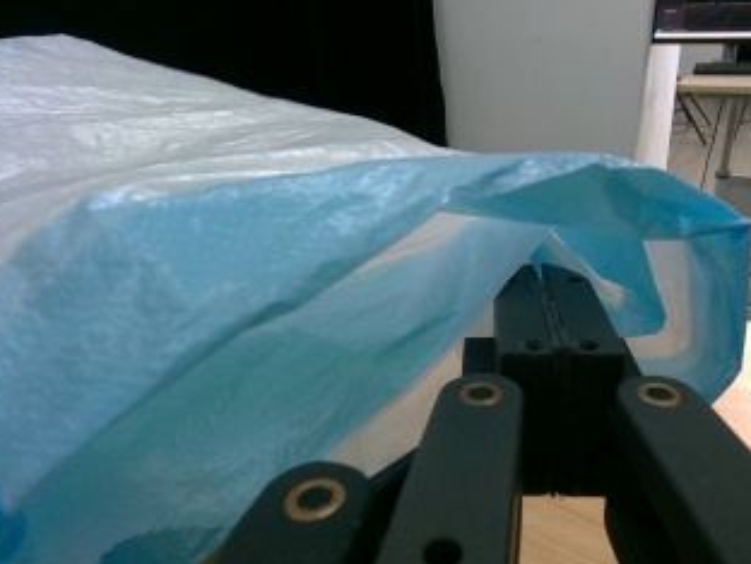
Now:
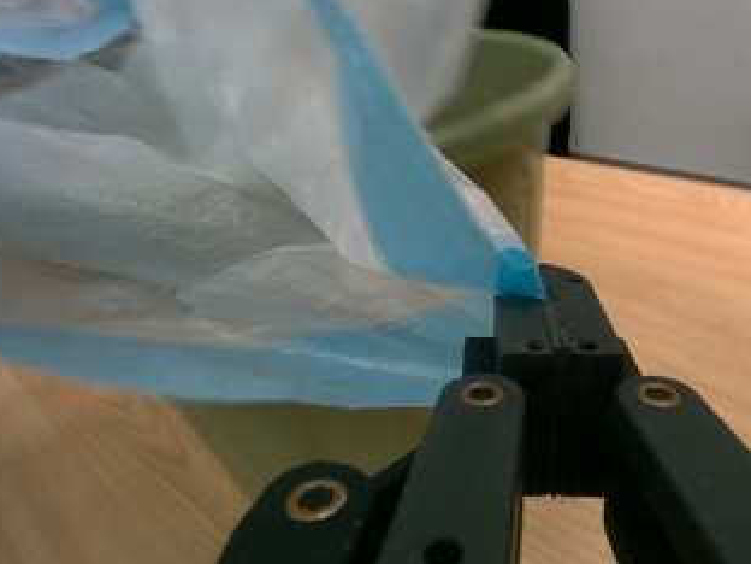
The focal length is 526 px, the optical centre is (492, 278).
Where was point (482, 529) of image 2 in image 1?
on the gripper
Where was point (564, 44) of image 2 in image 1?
[440, 135]
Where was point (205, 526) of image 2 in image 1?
out of view
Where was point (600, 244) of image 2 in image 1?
hidden
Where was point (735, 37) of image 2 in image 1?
[592, 134]
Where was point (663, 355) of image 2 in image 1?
hidden
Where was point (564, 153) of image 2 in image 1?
hidden
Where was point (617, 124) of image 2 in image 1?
hidden
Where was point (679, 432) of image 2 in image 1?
on the gripper
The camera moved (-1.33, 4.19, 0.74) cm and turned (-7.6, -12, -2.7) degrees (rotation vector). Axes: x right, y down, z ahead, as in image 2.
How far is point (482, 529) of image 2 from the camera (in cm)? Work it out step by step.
Same point in image 1: it moves with the camera, so can't triangulate
Estimated depth ~ 5.0 cm
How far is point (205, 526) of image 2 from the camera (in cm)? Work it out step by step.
Same point in image 1: out of view, so can't triangulate
Estimated depth ~ 26.6 cm
